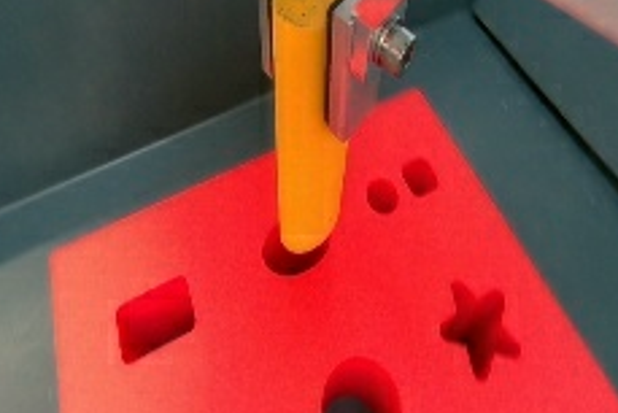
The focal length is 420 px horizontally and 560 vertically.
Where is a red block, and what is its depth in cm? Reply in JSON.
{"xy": [206, 363], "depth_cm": 19.1}
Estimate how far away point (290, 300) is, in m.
0.21
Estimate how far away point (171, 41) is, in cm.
28.8
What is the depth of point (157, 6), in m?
0.27
